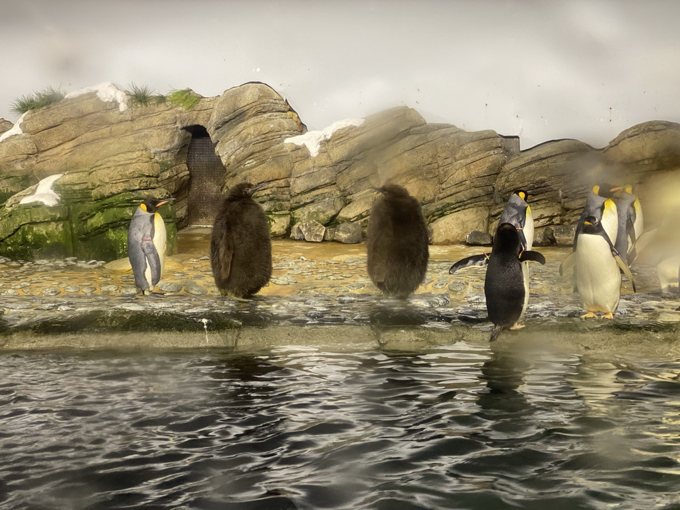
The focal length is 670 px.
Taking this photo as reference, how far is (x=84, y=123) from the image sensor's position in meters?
11.6

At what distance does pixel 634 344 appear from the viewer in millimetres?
3996

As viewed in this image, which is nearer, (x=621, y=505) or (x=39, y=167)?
(x=621, y=505)

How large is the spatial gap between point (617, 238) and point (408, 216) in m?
3.06

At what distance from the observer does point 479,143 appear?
1083 centimetres

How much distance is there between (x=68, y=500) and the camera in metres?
2.02

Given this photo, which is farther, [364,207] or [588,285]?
[364,207]

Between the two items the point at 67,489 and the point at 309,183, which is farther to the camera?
the point at 309,183

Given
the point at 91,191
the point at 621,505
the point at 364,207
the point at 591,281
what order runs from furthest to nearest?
1. the point at 364,207
2. the point at 91,191
3. the point at 591,281
4. the point at 621,505

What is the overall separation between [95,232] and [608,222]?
232 inches

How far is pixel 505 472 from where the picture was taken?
2205mm

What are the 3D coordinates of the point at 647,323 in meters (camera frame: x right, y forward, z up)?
(1.95, 4.24, -0.44)

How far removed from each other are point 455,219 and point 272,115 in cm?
405

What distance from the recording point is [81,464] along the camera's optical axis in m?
2.30

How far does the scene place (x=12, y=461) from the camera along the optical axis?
232cm

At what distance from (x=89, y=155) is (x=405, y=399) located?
977cm

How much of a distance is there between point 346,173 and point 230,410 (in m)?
8.58

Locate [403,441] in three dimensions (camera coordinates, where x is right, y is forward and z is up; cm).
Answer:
(24, 251, -70)

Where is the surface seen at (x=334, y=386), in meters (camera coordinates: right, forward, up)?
(-0.03, 3.22, -0.64)

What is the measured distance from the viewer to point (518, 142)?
11.5m

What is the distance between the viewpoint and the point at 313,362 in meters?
3.68

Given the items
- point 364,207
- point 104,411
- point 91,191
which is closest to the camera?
point 104,411

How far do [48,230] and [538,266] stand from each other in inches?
231
